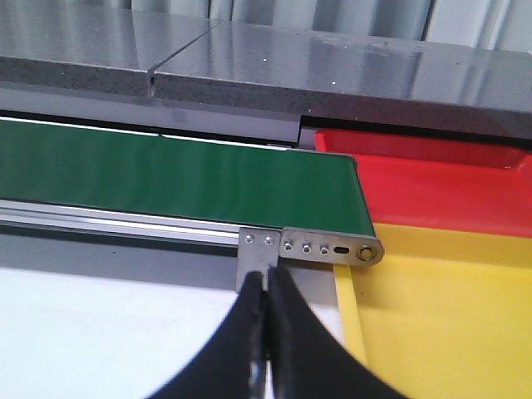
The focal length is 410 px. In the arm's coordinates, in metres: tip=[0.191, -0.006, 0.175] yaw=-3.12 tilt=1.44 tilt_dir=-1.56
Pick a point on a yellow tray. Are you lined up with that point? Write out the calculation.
Yellow tray: at (436, 317)
Going straight down, the gripper lands: below the image
Gap right in the image ≈ 0.151 m
Gap up in the image ≈ 0.167 m
Image right, in the arm's axes = (cos(yaw), sin(yaw)) = (cos(-3.12), sin(-3.12)) = (-1.000, -0.022)
Image up, in the arm's axes = (-sin(yaw), cos(yaw)) = (0.022, -1.000)
Move = gap right × image right + gap up × image up = 0.151 × (-1.000, -0.022) + 0.167 × (0.022, -1.000) = (-0.147, -0.170) m
Target = tip + move = (0.191, -0.006) + (-0.147, -0.170) = (0.044, -0.176) m
Length of the move = √((-0.147)² + (-0.170)²) = 0.225 m
Lined up (within 0.02 m)? 0.225 ≥ 0.02, so no
